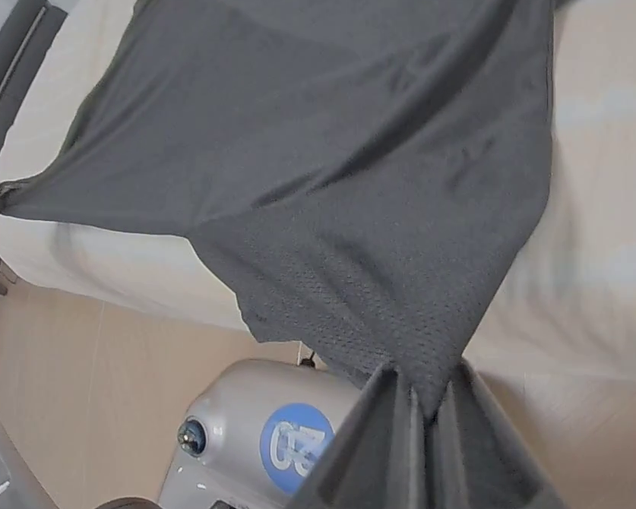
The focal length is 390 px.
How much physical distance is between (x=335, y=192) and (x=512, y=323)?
0.111 m

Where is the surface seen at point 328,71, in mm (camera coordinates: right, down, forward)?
(4, -120, 245)

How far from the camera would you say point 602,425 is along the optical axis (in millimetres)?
425

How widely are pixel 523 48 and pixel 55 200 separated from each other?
0.496 meters

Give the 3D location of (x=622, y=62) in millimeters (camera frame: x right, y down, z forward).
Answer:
(147, -88, 139)

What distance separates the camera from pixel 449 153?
17.7cm

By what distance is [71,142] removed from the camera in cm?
48.5

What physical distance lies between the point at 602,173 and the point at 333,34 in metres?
0.208

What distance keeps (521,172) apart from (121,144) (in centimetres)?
38.7

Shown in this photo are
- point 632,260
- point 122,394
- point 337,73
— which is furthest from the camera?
point 122,394

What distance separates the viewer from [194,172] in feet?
0.985

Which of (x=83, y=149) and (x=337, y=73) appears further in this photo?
(x=83, y=149)

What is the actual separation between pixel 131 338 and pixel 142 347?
2.55 inches

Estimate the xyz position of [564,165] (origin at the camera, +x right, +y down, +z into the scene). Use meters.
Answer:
(0.112, -0.037, 0.154)

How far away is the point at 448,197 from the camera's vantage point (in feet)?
0.556

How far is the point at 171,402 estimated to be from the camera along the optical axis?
0.953 meters

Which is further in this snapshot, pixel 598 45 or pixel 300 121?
pixel 300 121

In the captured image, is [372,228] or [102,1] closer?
[372,228]

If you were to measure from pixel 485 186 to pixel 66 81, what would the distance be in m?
0.822

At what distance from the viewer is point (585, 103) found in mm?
150

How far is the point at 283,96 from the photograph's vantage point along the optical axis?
0.262m

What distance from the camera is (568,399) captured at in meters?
0.459

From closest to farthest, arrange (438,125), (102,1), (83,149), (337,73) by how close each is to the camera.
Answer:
1. (438,125)
2. (337,73)
3. (83,149)
4. (102,1)
